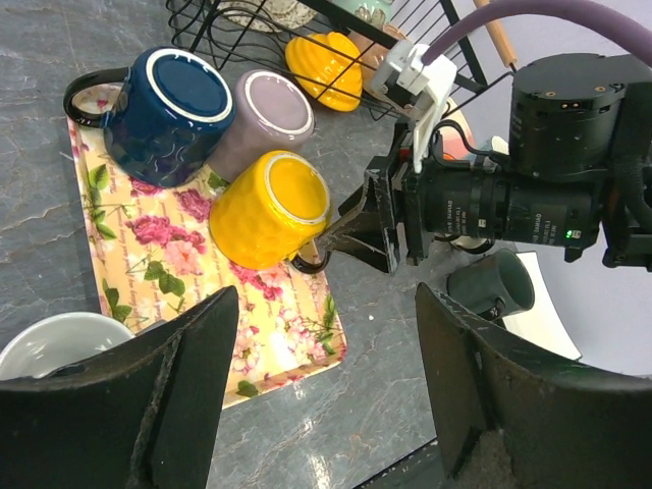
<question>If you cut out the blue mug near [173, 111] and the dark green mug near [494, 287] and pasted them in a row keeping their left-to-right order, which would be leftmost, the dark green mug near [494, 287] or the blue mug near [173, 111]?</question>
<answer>the blue mug</answer>
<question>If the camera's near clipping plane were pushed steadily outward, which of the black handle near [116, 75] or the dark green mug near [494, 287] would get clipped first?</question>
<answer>the black handle</answer>
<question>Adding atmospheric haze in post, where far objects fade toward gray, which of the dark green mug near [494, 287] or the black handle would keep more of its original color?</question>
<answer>the black handle</answer>
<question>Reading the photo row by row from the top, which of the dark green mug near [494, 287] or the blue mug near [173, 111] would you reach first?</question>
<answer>the blue mug</answer>
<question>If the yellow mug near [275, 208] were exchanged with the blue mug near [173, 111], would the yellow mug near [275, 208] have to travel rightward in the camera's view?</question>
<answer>no</answer>
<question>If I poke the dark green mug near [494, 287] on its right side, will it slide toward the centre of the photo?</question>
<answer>yes</answer>
